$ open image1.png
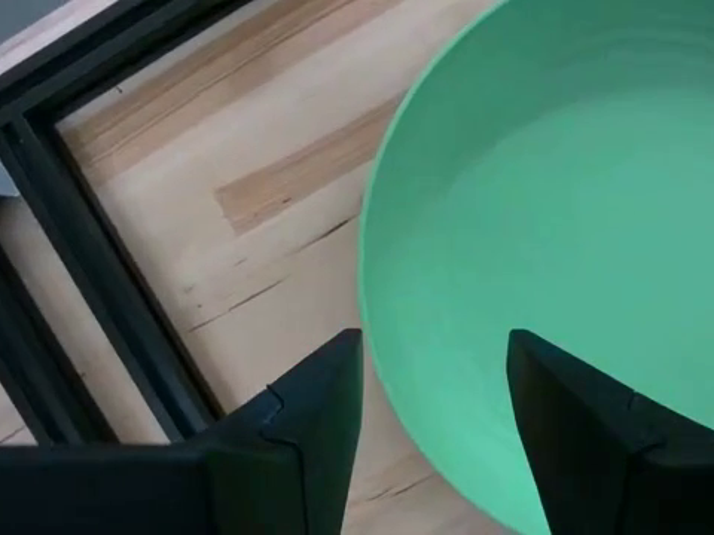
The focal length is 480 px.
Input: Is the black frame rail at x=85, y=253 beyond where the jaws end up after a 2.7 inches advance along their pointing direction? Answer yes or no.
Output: yes
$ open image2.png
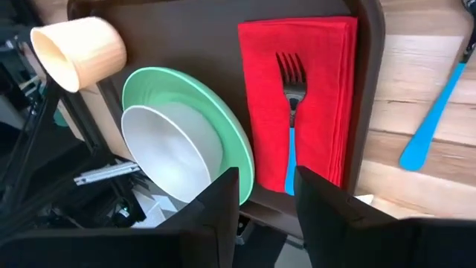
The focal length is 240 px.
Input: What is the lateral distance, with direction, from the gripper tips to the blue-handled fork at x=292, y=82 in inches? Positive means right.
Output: 1.7
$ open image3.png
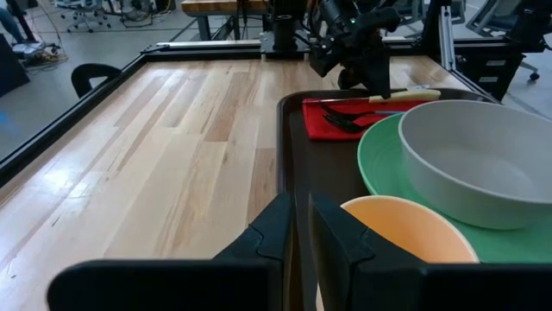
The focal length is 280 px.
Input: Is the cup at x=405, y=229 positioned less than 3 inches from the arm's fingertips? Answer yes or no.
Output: no
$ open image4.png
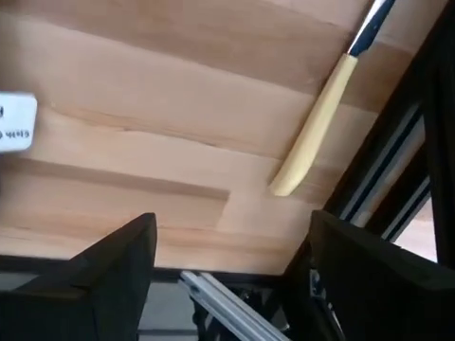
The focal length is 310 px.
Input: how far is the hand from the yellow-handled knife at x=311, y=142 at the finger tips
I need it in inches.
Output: 5.5
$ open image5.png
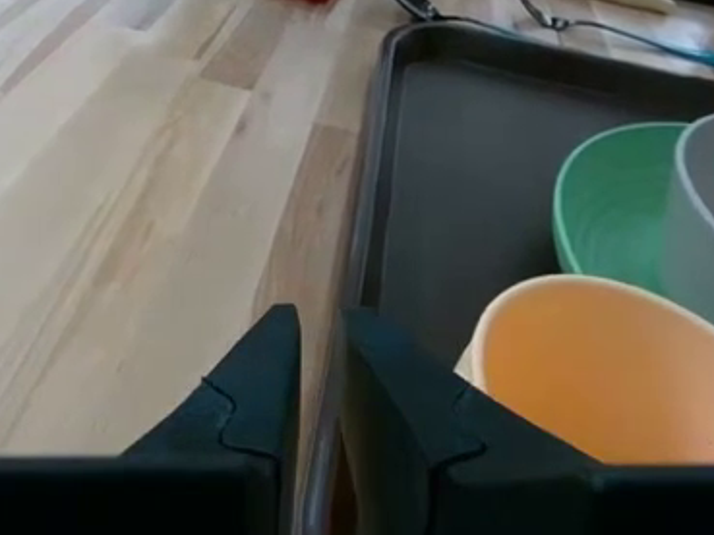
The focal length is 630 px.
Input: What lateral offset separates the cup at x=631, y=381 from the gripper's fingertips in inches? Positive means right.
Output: 3.9
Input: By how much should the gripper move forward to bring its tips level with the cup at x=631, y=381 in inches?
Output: 2.4
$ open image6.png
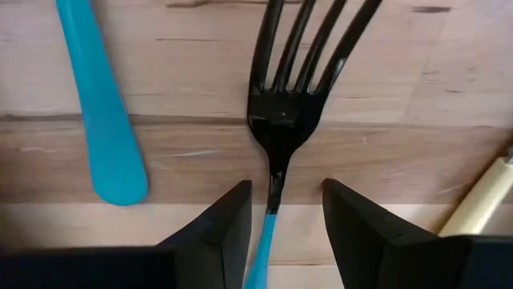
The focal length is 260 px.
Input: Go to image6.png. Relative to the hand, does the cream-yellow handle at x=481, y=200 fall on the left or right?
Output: right
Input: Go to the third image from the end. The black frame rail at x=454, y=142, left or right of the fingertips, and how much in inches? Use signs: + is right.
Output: 5.4
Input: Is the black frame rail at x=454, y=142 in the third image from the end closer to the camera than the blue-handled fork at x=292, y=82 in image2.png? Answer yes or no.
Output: yes
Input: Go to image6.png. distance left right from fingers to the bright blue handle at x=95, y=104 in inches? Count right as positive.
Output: -2.4
